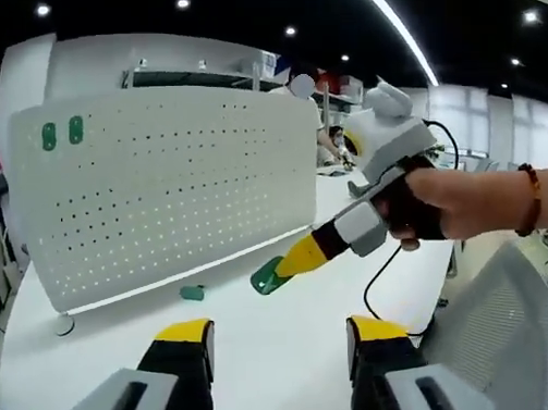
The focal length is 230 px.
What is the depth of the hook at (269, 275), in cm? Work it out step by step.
True span ~ 2.6 cm
Edge pixels: (262, 265), (279, 288)
Apparent span = sqrt((279 - 262)**2 + (288 - 265)**2) = 29 px
Distance from the camera = focal length * true span / apparent span = 230 * 2.6 / 29 = 20.6 cm
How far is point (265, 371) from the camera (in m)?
0.239
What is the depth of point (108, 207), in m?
0.311
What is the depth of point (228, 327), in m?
0.313
